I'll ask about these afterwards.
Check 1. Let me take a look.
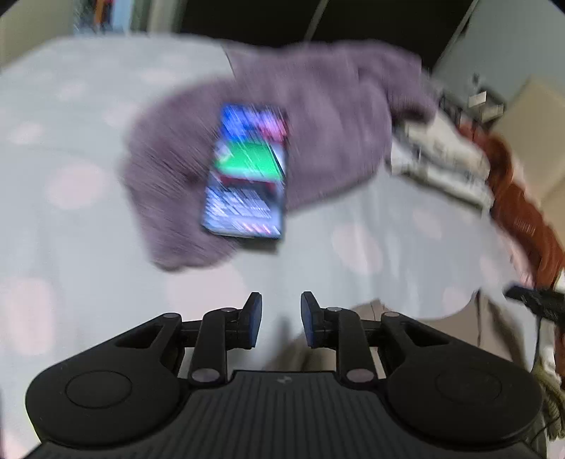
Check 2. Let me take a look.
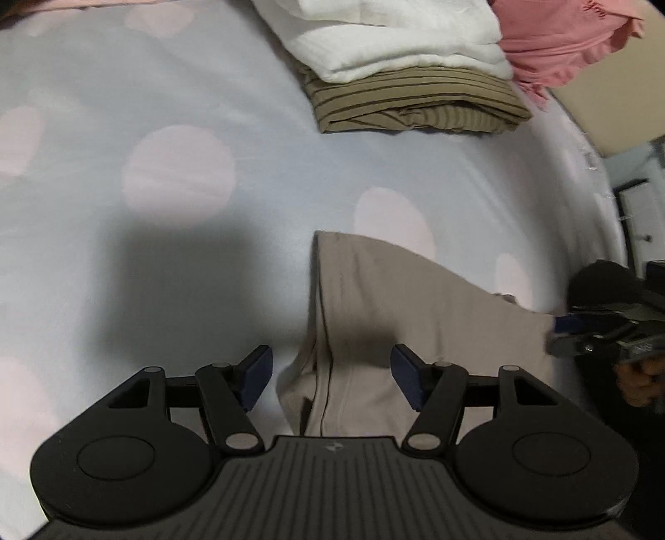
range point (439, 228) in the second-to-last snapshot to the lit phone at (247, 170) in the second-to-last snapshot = 33.9 cm.
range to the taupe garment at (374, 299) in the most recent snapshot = 17.8 cm.
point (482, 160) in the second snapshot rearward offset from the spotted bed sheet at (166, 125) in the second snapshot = 12.5 cm.
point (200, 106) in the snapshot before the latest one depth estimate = 25.5 cm.
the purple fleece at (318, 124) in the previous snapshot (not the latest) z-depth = 30.6 cm.
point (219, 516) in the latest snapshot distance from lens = 3.6 cm.
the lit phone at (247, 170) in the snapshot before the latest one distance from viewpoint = 25.5 cm.
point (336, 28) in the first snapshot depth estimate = 128.5 cm.
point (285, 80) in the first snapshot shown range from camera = 30.7 cm.
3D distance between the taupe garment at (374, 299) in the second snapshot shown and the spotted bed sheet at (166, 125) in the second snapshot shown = 17.1 cm.
